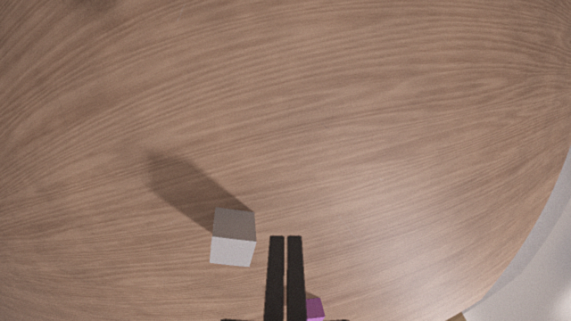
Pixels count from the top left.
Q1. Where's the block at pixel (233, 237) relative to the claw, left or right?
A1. Left

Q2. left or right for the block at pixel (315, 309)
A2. Right

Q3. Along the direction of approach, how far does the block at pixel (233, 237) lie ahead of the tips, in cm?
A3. 3.1 cm

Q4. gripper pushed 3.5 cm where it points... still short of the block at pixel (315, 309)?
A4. Yes

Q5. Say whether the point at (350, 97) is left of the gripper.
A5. No

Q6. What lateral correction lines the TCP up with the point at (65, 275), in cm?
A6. Left: 25.4 cm

